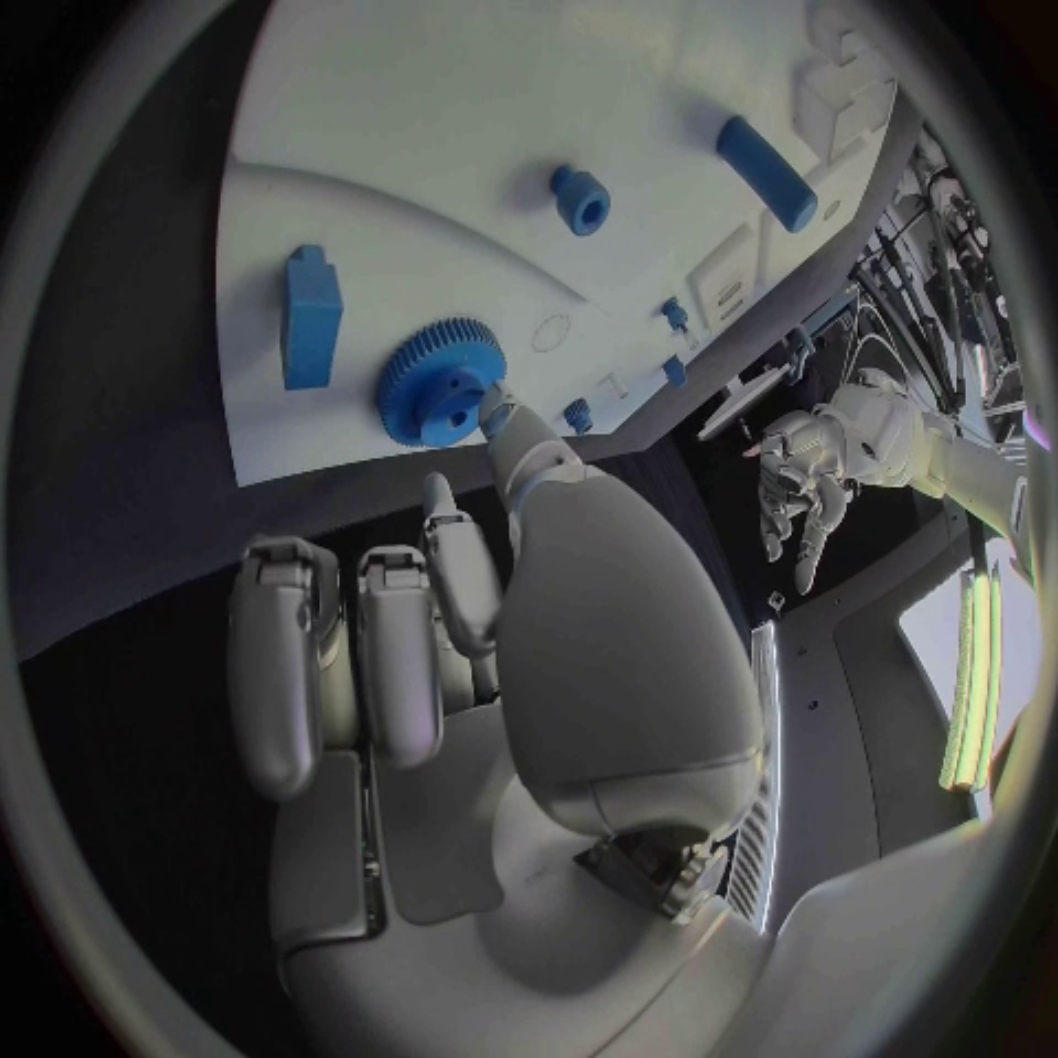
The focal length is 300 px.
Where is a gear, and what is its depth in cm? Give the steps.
Location: (437, 384)
Edges: (402, 444), (472, 320)
Size in the image = sqrt((472 - 402)^2 + (444 - 320)^2) = 142 px
Actual size ≈ 5.4 cm
Depth = focal length * actual size / size in the image = 300 * 5.4 / 142 = 11.4 cm
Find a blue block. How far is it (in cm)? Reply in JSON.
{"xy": [311, 316], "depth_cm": 4.8}
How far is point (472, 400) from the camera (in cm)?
12.0
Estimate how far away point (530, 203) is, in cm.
6.4
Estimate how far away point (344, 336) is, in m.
0.082
